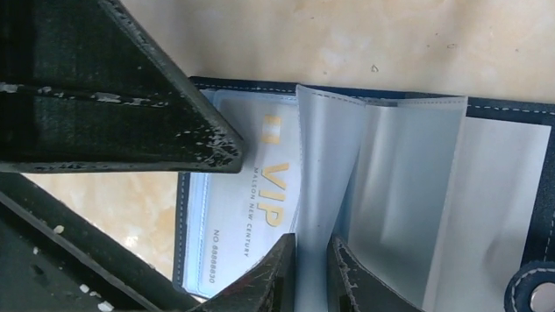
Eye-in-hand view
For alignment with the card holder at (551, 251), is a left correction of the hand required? no
